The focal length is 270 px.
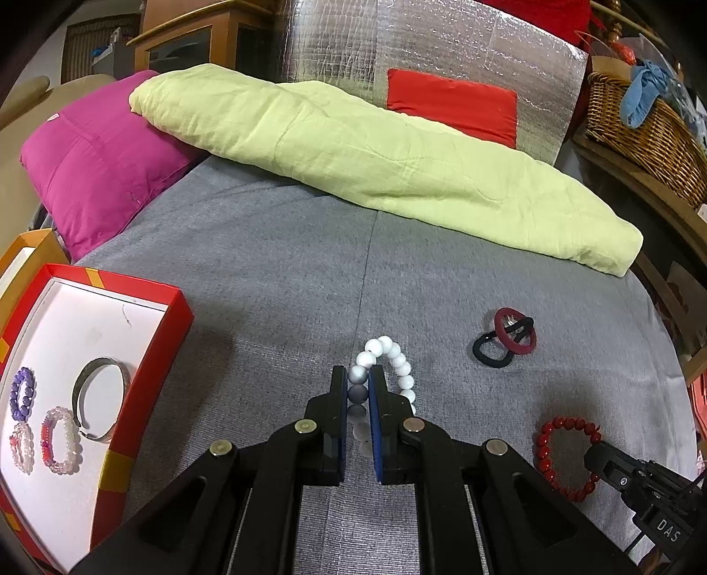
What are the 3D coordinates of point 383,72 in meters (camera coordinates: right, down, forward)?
(0.095, -0.717, 0.611)

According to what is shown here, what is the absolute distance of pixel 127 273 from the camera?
7.93 inches

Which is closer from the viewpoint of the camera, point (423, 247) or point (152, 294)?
point (152, 294)

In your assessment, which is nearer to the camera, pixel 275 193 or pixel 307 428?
pixel 307 428

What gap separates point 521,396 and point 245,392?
192 millimetres

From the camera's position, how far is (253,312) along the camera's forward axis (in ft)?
0.638

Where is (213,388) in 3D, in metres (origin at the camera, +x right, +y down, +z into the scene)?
(-0.088, 0.054, 0.149)

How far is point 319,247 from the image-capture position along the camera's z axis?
0.831ft

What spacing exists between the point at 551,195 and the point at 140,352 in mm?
533

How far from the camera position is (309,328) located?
191mm

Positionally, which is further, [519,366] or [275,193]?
[275,193]

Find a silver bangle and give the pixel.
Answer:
[100, 396]

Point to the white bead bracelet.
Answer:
(391, 360)

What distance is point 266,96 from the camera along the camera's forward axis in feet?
0.824

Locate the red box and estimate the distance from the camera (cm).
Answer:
[146,354], 12.0 cm

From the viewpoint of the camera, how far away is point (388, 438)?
0.073 metres

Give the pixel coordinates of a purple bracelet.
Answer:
(22,393)

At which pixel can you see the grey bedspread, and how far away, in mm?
(274, 274), 223 mm

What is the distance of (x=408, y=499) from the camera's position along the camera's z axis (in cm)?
11.8

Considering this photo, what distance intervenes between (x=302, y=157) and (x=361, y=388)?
26.6 cm

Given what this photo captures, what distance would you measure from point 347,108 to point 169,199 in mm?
299

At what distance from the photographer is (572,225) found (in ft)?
0.972
